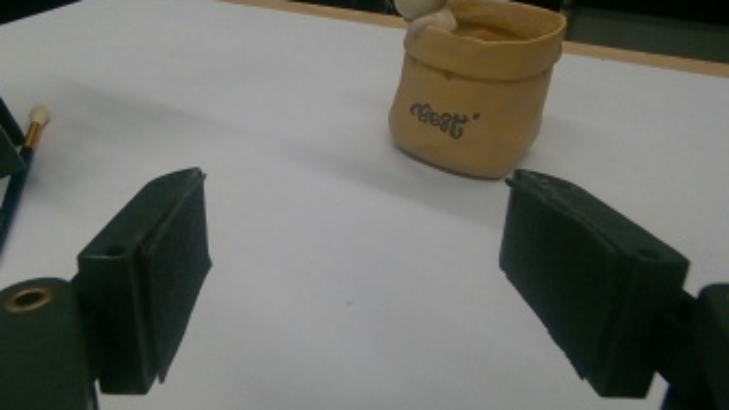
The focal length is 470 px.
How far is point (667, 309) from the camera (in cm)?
6.6
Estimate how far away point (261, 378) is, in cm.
16.8
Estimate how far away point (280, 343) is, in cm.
18.0
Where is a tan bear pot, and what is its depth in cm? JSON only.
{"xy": [476, 70], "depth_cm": 22.2}
